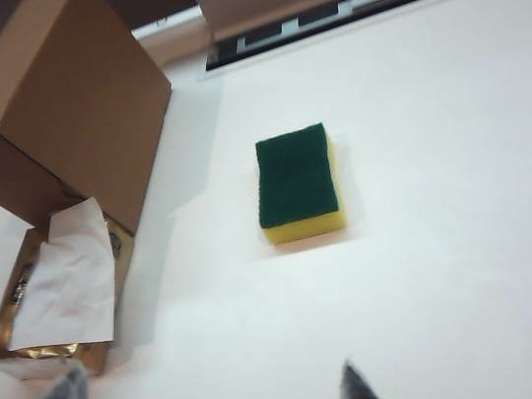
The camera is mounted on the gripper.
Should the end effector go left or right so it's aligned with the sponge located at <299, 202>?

Right.

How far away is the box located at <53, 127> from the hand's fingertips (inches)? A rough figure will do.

Approx. 14 inches.

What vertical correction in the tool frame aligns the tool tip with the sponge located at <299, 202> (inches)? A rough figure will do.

Down by 5 inches.

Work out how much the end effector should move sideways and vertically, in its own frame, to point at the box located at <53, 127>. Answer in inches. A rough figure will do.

Left by 7 inches; down by 3 inches.

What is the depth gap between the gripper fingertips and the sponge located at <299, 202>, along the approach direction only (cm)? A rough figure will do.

Approx. 26 centimeters.

